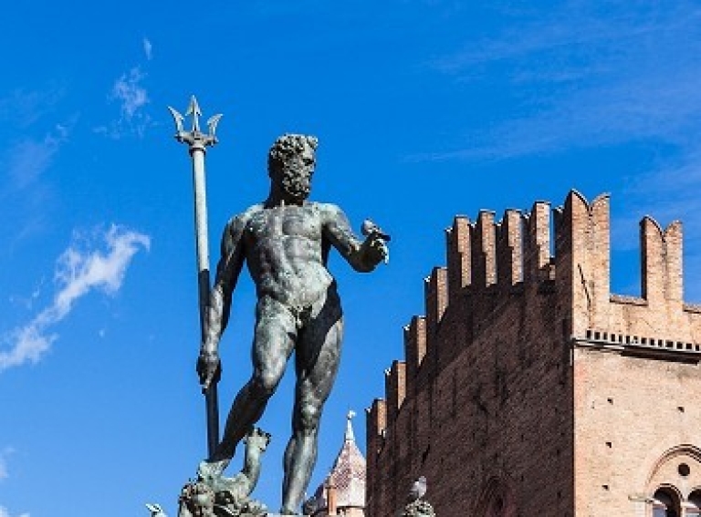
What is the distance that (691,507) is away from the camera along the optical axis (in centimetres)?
4966

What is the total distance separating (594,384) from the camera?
1946 inches

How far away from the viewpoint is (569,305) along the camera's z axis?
49656 mm

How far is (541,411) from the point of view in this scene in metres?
50.5

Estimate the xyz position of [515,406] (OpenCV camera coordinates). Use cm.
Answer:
(340, 305, 5175)

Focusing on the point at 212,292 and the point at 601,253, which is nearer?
the point at 212,292

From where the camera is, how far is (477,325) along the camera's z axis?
54594 millimetres

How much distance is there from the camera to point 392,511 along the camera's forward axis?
5912 cm

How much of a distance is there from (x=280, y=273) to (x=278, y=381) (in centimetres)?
67

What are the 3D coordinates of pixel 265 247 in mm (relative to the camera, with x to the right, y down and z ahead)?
(-496, -64, 14555)

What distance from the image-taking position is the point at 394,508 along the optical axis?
58.7 metres

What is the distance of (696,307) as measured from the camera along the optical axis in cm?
5025

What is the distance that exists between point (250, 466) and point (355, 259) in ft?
4.43

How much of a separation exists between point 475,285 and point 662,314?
21.0 feet

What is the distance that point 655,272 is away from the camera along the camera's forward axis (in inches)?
1993

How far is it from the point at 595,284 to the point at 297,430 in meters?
35.9

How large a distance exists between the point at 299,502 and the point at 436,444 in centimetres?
4232

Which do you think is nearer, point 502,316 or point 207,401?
point 207,401

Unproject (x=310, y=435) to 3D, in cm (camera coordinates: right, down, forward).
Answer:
(-23, 102, 1442)

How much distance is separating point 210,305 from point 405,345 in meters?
45.0

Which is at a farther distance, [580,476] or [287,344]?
[580,476]
